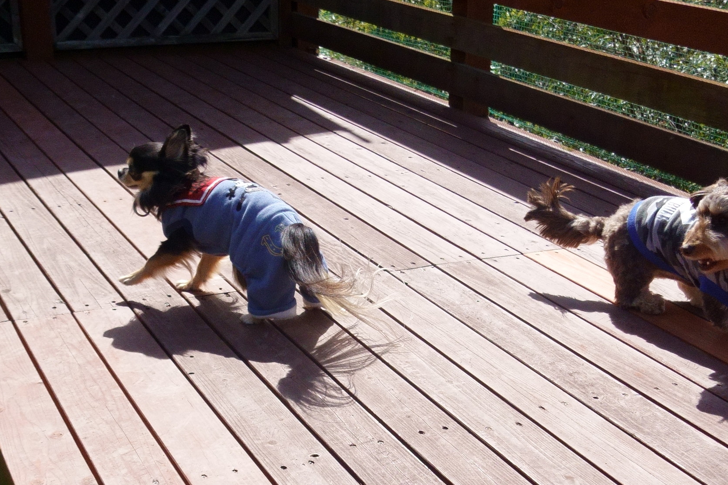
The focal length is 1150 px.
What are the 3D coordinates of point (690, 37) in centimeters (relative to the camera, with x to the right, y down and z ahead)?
(129, -80, 463)

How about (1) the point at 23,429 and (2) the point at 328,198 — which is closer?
(1) the point at 23,429

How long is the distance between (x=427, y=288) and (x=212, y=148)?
2.00 m

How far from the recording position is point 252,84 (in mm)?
6852

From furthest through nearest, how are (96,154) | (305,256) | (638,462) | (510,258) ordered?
(96,154) > (510,258) > (305,256) > (638,462)

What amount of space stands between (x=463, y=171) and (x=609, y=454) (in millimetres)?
2594

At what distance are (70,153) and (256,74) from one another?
2.11 meters

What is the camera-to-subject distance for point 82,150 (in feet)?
17.4

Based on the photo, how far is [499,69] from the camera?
6.34 metres

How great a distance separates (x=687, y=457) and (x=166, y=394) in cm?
131

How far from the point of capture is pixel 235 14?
26.8ft

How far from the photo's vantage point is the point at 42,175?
491cm

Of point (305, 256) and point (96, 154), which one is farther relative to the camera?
point (96, 154)

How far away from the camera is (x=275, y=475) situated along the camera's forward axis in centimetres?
254

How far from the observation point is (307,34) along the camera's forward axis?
7.94 m

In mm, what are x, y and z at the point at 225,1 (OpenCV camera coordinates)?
(-946, -1633, 8122)

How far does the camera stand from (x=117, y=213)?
4.39 m

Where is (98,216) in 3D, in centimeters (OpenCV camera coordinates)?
(-100, -9, 435)

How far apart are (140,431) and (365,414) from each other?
0.56m

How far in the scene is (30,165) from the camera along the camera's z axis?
5049 millimetres

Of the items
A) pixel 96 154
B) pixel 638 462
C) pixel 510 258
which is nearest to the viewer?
pixel 638 462

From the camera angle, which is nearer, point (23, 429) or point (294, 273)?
point (23, 429)

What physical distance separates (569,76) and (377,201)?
129 cm
